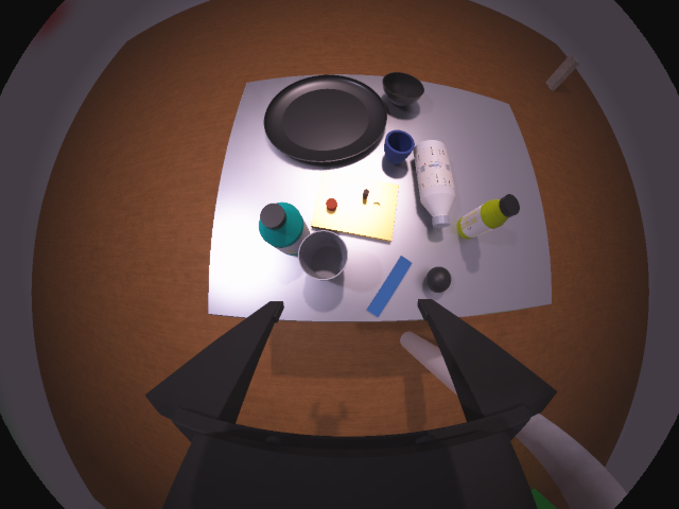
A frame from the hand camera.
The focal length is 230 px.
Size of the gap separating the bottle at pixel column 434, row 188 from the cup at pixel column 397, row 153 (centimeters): 0.6
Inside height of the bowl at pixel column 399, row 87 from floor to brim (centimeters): 4.6
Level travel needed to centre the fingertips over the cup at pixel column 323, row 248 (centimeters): 5.6
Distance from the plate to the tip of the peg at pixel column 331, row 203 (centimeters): 1.4
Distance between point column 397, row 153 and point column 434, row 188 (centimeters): 8.4
